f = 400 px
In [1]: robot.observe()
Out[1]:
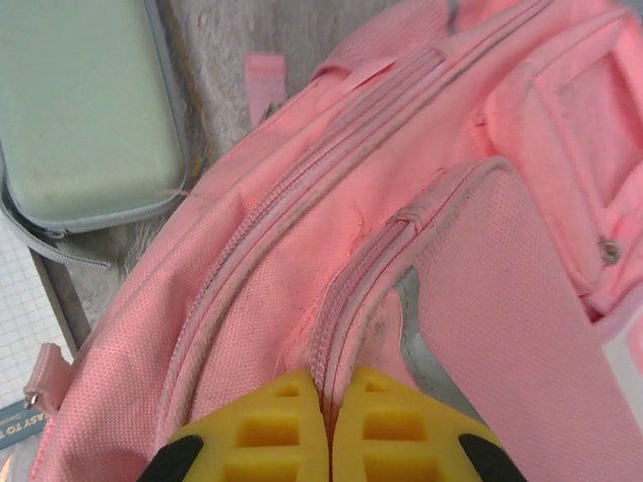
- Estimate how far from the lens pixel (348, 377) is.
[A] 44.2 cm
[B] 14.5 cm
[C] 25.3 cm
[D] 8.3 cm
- [D]
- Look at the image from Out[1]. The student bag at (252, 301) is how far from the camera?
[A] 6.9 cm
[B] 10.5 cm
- [B]
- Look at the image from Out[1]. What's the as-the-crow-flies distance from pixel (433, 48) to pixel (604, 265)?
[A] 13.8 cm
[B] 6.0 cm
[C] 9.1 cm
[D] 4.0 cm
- [A]
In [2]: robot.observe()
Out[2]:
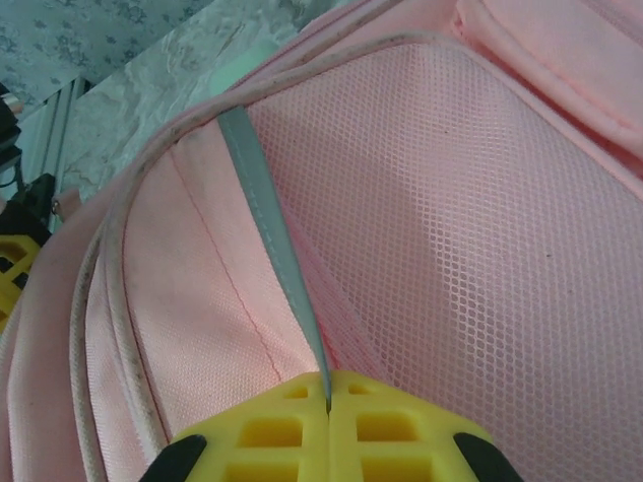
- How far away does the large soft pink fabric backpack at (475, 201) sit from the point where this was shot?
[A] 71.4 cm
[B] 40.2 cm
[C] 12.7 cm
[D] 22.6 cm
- [C]
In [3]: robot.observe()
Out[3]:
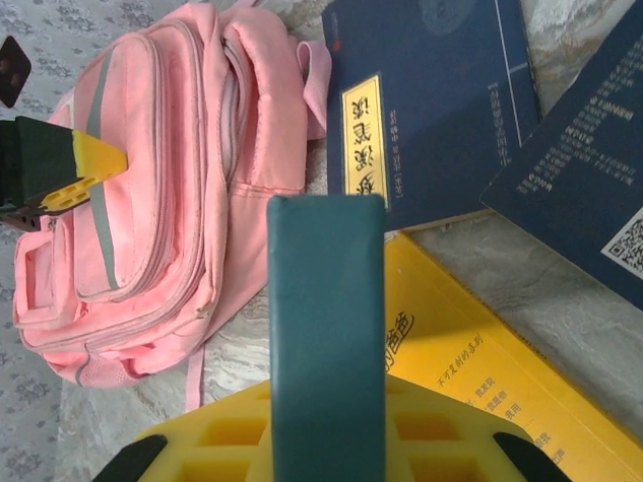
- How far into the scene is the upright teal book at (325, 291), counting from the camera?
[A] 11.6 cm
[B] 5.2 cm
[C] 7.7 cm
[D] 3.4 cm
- [B]
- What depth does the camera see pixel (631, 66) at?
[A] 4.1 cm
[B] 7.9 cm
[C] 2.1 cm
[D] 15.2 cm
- [D]
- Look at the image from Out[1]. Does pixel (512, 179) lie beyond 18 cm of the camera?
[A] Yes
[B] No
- [B]
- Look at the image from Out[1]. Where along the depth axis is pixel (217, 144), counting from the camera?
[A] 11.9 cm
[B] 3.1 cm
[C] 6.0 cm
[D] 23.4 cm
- [D]
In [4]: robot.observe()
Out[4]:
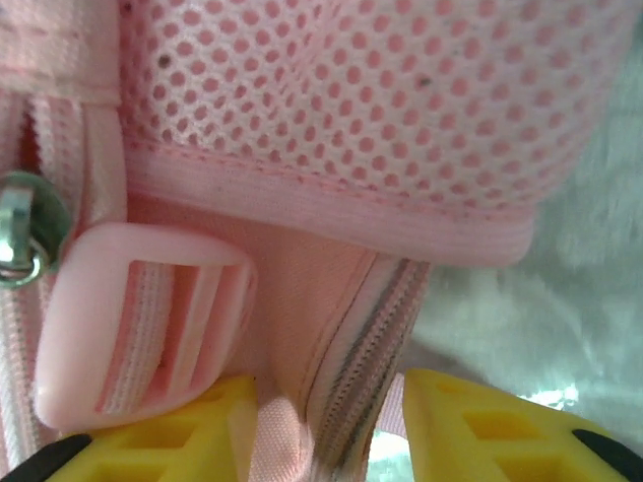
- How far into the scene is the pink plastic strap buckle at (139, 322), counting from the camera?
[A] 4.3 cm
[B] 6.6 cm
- [B]
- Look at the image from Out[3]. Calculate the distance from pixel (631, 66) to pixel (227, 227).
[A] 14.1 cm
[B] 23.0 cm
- [B]
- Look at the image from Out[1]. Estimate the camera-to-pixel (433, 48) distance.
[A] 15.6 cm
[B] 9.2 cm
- [A]
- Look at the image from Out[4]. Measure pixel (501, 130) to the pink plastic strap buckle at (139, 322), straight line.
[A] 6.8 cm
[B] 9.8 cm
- [A]
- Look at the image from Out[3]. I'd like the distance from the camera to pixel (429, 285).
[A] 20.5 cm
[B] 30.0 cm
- [A]
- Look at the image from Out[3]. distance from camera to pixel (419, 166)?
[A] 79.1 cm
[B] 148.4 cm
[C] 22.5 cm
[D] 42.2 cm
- [C]
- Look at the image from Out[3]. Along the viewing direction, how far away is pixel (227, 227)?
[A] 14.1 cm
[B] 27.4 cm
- [B]
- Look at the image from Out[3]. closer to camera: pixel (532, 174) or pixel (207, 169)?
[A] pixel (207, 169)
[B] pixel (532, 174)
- [B]
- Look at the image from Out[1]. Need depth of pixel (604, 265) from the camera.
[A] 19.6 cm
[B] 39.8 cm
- [A]
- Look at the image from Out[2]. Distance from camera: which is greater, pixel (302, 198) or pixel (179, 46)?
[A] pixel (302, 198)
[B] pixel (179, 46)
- [B]
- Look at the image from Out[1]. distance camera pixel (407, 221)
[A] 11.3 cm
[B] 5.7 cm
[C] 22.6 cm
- [A]
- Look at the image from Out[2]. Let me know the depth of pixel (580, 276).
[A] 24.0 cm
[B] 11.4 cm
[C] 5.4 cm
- [B]
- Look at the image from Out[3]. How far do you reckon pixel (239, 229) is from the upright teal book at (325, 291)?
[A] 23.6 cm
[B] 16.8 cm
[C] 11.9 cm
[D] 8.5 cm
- [A]
